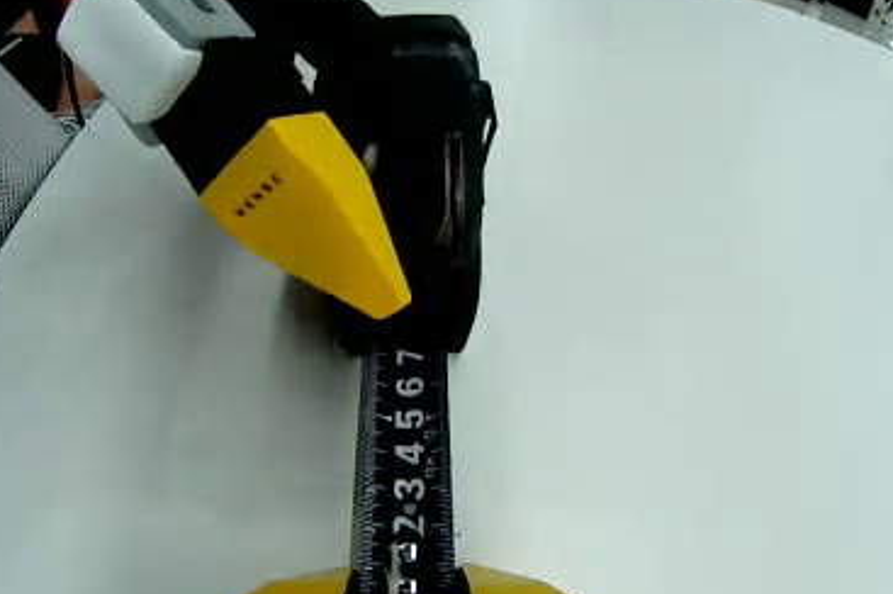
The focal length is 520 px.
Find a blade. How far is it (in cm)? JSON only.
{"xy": [402, 463], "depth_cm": 12.3}
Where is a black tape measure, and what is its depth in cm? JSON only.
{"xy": [439, 118], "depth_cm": 11.9}
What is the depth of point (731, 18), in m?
0.326
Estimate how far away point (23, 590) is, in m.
0.124
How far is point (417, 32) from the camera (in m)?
0.123
